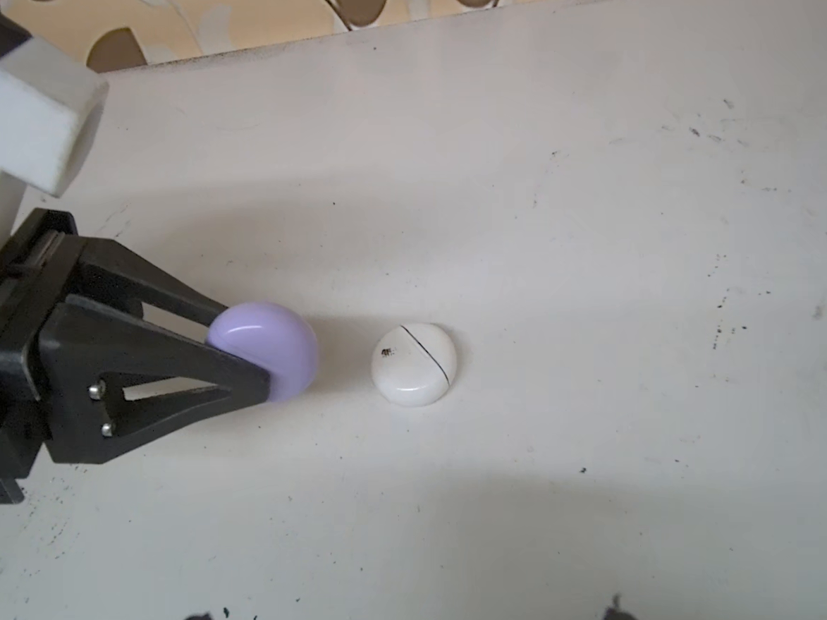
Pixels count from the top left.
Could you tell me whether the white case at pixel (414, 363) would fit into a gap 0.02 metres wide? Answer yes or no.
no
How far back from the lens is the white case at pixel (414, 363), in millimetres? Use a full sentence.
The estimated depth of the white case at pixel (414, 363) from the camera is 263 millimetres.
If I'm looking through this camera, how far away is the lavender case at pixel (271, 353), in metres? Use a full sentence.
From the lens, the lavender case at pixel (271, 353) is about 0.203 metres away.
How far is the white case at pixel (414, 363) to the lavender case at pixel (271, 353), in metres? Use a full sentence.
In the real scene, the white case at pixel (414, 363) and the lavender case at pixel (271, 353) are separated by 0.086 metres, point to point.
